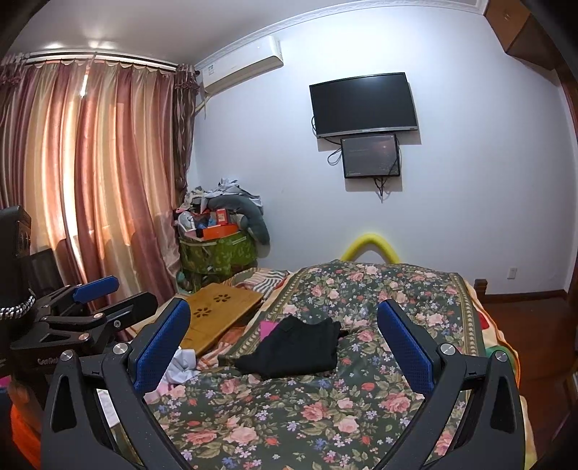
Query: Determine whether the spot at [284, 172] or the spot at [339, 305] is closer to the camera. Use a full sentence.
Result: Comparing the spot at [284, 172] and the spot at [339, 305], the smaller distance from the camera belongs to the spot at [339, 305].
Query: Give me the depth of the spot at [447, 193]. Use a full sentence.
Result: In camera coordinates, the spot at [447, 193] has a depth of 3.9 feet.
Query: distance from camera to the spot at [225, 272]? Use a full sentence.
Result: Looking through the camera, the spot at [225, 272] is about 5.5 feet away.
